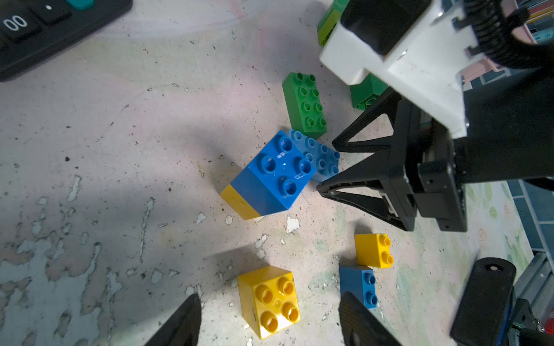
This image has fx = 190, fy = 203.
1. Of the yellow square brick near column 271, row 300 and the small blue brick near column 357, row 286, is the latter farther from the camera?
Yes.
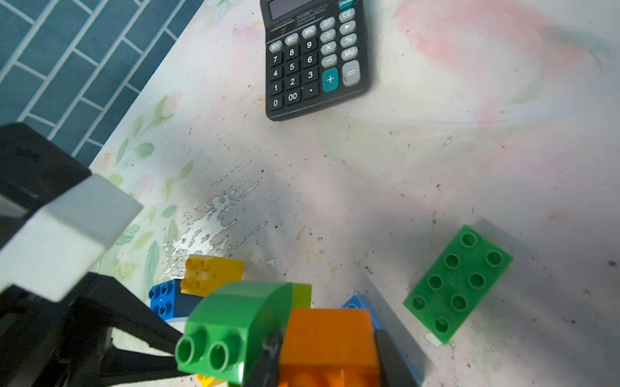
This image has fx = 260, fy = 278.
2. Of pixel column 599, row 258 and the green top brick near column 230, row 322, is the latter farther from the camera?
No.
